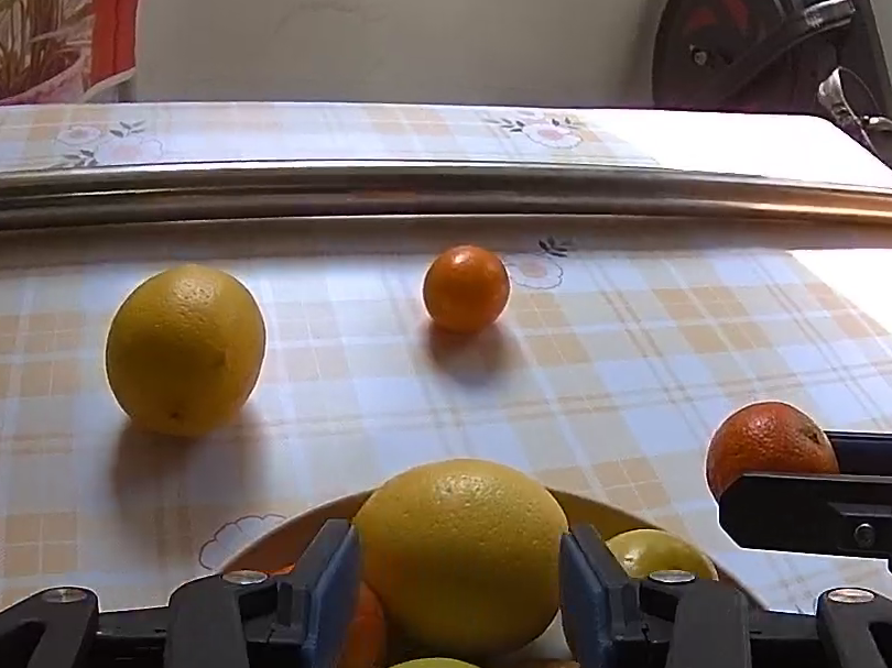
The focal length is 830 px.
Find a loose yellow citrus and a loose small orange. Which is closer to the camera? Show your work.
Loose yellow citrus: at (183, 351), depth ≈ 25.2 cm
Loose small orange: at (464, 288), depth ≈ 33.7 cm
Compare the depths: 25.2 < 33.7
Closer: loose yellow citrus
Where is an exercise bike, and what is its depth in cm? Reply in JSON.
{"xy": [801, 21], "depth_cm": 112.8}
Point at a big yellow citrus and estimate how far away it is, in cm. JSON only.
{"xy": [460, 547], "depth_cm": 20.9}
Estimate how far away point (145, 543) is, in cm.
24.6
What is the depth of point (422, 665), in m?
0.19
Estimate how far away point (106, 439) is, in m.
0.27
